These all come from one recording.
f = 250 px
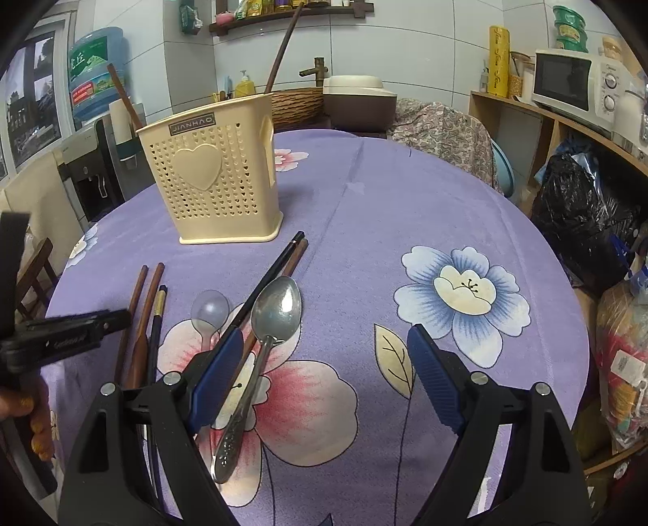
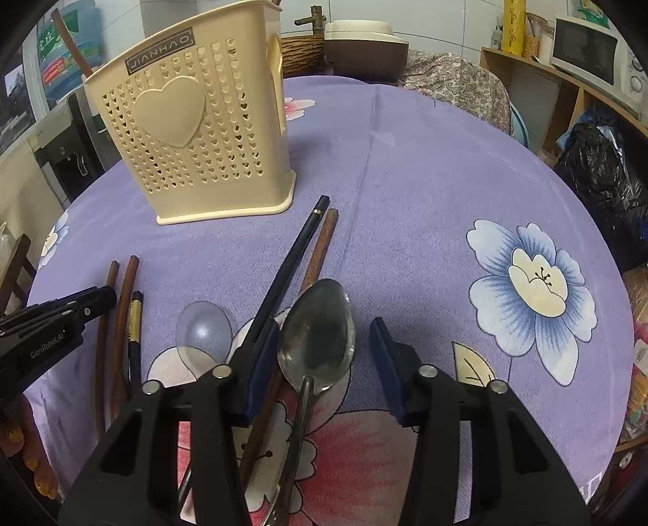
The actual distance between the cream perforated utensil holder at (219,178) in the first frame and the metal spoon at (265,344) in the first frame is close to 0.163 metres.
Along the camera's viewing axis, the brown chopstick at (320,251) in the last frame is 0.157 metres out.
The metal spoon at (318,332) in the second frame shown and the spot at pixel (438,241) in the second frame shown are 0.110 metres apart.
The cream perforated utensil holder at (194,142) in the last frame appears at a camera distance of 0.136 metres.
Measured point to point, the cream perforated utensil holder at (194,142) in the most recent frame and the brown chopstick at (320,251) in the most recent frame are 0.113 metres apart.
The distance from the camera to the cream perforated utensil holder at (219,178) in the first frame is 0.222 metres.
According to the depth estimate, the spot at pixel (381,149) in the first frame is 0.494 metres from the camera.
